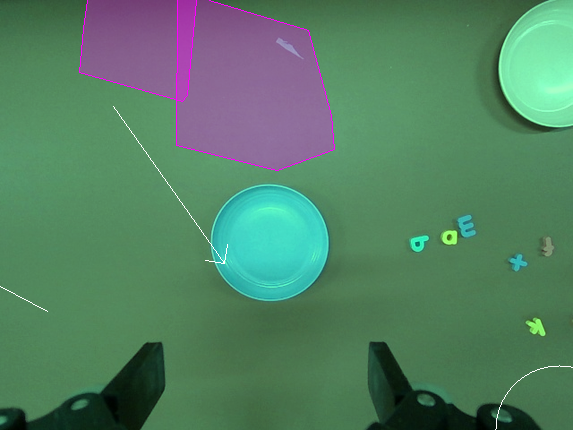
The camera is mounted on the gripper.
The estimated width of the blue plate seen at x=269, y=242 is 19.7 centimetres.
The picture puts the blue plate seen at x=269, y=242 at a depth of 59.8 centimetres.
